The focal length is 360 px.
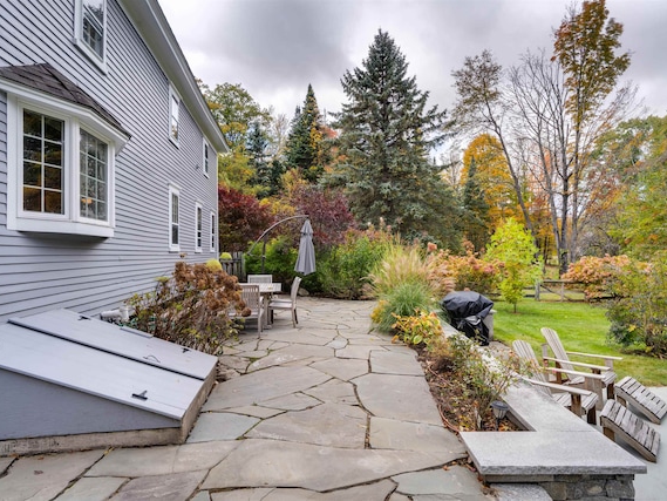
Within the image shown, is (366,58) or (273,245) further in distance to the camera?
(366,58)

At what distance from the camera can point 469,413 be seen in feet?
9.88

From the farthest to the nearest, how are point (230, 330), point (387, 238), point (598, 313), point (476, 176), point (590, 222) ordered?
point (476, 176) > point (590, 222) > point (387, 238) > point (598, 313) > point (230, 330)

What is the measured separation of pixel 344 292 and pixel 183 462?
901 centimetres

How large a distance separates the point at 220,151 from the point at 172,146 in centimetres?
697

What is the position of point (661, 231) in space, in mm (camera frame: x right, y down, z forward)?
(14103, -808, 15124)

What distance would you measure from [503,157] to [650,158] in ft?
21.0

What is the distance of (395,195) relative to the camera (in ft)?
60.5

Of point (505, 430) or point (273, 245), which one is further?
point (273, 245)

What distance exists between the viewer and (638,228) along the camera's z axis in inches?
625

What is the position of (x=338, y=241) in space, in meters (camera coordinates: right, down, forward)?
(0.15, -0.29, 11.29)

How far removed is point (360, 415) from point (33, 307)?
3.23 m

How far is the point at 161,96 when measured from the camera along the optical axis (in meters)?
7.61

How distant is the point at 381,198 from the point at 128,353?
16617 millimetres

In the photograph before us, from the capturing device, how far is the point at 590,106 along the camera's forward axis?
16114 mm

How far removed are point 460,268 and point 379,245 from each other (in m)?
2.52

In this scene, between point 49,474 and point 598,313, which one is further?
point 598,313

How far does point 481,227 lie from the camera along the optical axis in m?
25.3

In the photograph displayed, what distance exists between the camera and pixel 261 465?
2.21 meters

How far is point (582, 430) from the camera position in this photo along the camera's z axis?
2466 millimetres

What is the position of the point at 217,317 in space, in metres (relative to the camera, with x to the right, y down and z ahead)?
(-1.36, 0.78, 4.27)

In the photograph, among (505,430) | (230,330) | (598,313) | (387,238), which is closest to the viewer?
(505,430)

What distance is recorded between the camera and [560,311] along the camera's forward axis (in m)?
9.67
